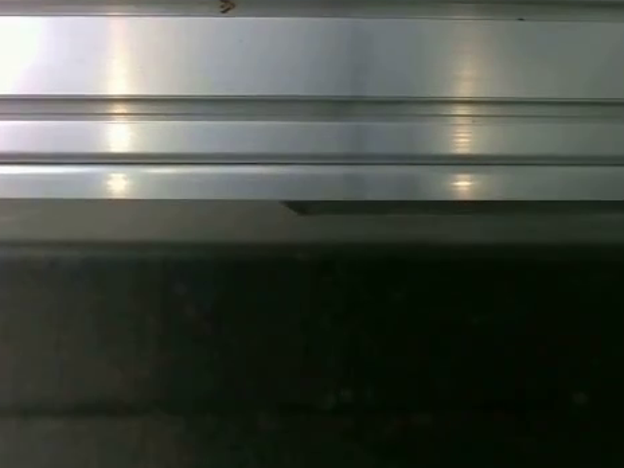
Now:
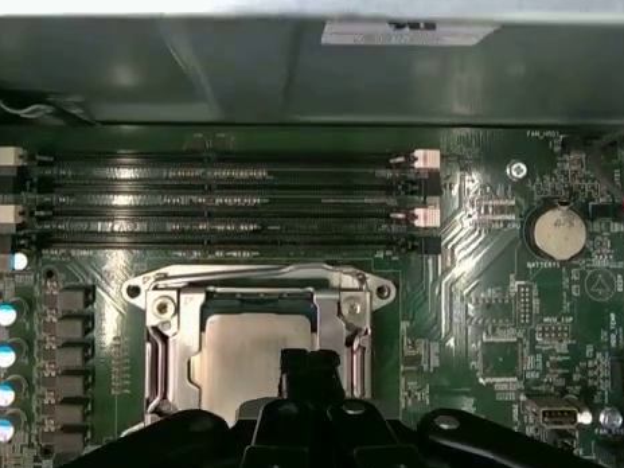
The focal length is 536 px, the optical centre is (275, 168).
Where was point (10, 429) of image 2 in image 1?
out of view
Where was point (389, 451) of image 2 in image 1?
on the gripper
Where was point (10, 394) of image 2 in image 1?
out of view
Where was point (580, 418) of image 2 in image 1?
out of view
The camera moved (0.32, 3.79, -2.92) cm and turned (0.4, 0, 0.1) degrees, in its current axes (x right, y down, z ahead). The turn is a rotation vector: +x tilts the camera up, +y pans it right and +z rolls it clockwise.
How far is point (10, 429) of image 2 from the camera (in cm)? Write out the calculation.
Match in image 1: out of view, so can't triangulate
Estimated depth: about 18.9 cm
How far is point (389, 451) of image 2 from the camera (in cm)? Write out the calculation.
Match in image 1: it moves with the camera, so can't triangulate
Estimated depth: about 9.3 cm
